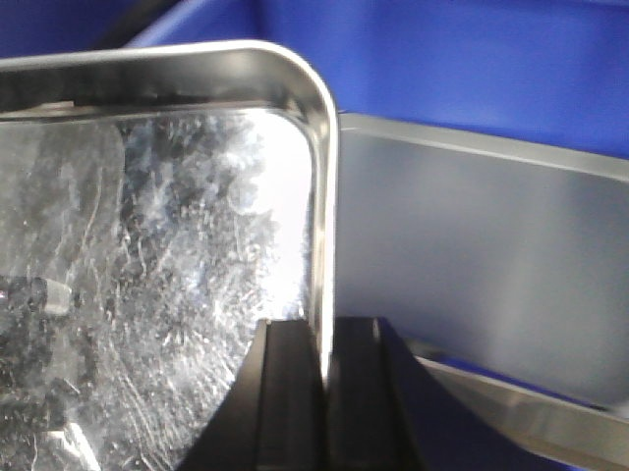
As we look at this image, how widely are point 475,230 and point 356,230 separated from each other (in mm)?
92

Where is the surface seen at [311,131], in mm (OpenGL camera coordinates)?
(-1, 30, -168)

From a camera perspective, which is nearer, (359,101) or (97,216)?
(97,216)

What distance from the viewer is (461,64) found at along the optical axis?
1.345 ft

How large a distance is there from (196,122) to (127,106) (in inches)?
1.03

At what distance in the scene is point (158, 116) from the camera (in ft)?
0.539

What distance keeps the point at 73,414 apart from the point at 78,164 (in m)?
0.080

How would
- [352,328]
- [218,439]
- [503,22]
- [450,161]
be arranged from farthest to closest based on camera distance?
[450,161] > [503,22] > [352,328] > [218,439]

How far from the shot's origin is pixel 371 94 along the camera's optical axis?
0.453 meters

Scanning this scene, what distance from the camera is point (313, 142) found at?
0.167 m

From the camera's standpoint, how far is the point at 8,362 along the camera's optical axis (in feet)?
0.523

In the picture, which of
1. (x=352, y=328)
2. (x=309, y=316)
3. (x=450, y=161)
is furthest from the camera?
(x=450, y=161)

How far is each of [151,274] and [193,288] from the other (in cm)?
1.5

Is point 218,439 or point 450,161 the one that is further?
point 450,161

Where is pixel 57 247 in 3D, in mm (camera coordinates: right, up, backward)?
(-85, -10, -163)

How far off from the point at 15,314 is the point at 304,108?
0.386 ft

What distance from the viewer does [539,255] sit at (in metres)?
0.355

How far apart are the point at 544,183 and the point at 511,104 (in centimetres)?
7.2

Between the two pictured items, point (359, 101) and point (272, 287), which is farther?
point (359, 101)

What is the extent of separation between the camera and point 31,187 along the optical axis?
16.7 centimetres

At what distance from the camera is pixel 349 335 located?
0.106 meters

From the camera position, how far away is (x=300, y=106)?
6.40 inches

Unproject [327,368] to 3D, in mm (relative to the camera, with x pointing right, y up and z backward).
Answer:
(3, -31, -99)
